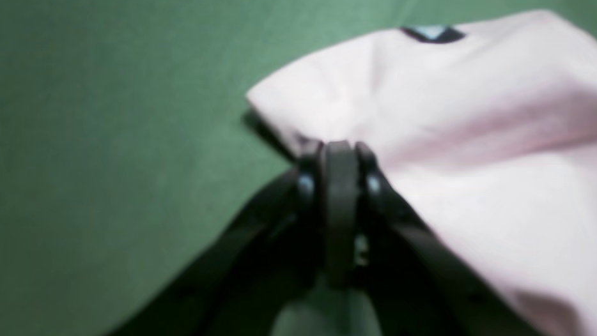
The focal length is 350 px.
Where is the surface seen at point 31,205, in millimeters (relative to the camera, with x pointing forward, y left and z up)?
(110, 80, -11)

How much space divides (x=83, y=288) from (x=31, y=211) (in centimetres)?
2.8

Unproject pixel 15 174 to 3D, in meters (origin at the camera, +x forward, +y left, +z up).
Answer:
(0.112, 0.085, -0.002)

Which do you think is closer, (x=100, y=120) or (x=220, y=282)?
(x=220, y=282)

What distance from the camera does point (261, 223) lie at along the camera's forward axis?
81mm

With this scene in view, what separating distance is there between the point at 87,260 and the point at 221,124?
5.8cm

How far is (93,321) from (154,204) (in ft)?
0.124

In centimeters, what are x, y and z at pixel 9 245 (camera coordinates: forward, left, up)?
(10.7, 8.4, -2.3)

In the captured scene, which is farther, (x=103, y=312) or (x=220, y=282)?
(x=103, y=312)

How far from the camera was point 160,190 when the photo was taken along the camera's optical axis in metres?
0.115

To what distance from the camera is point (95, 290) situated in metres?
0.107

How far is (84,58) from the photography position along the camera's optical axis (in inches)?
4.83

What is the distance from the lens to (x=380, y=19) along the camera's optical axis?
0.139m

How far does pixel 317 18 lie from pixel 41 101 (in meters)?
0.097

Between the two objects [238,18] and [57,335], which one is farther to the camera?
[238,18]

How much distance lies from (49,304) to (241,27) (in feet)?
0.354

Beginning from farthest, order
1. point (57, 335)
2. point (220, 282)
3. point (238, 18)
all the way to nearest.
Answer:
point (238, 18)
point (57, 335)
point (220, 282)

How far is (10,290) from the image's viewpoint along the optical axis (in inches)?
4.11

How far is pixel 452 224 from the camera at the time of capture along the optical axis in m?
0.116

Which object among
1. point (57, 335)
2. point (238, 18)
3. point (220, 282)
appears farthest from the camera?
point (238, 18)

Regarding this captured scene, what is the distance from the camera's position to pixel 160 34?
5.02 inches

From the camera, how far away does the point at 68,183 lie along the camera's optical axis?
0.113 m
